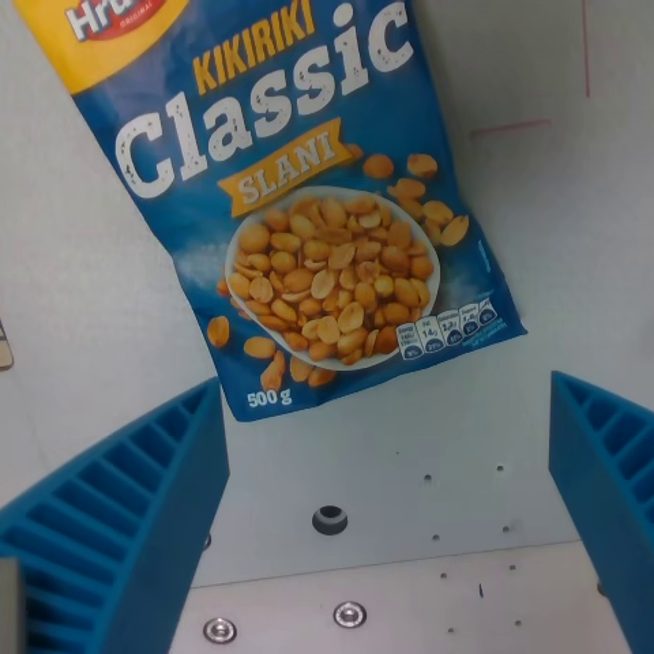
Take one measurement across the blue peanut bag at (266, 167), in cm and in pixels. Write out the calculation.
True size ≈ 12.4 cm
Opposite edges: (142, 211), (438, 108)
Size in the image = √((438 - 142)² + (211 - 108)²) = 313 px
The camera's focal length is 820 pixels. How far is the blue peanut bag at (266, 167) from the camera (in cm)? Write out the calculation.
Depth = focal length · true size / size in the image = 820 · 12.4 / 313 = 32.5 cm
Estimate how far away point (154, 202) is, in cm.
32.7
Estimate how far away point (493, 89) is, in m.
0.334
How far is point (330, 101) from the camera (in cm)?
29.9
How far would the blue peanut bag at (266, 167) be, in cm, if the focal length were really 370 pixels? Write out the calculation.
Depth = focal length · true size / size in the image = 370 · 12.4 / 313 = 14.7 cm
